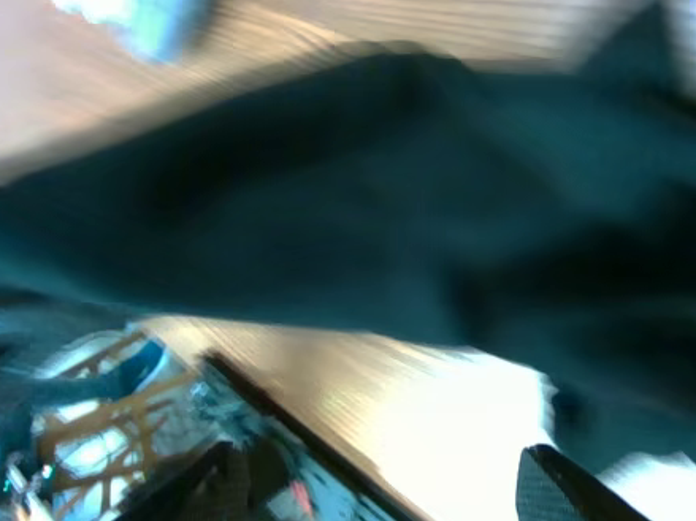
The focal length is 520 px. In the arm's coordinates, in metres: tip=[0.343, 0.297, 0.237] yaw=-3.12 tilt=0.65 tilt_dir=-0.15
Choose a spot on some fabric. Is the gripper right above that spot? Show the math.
Fabric: at (546, 219)
Where the gripper would land: (636, 244)
Error right in the picture ≈ -0.044 m
Error up in the picture ≈ 0.008 m
Picture right, in the arm's axes = (cos(yaw), sin(yaw)) = (cos(-3.12), sin(-3.12)) = (-1.000, -0.022)
Picture up, in the arm's axes = (-sin(yaw), cos(yaw)) = (0.022, -1.000)
Move = error right × picture right + error up × picture up = -0.044 × (-1.000, -0.022) + 0.008 × (0.022, -1.000) = (0.044, -0.007) m
Goal = tip + move = (0.343, 0.297) + (0.044, -0.007) = (0.387, 0.290) m
Distance to move = √(0.044² + (-0.007)²) = 0.045 m
Lined up (within 0.02 m)? 0.045 ≥ 0.02, so no
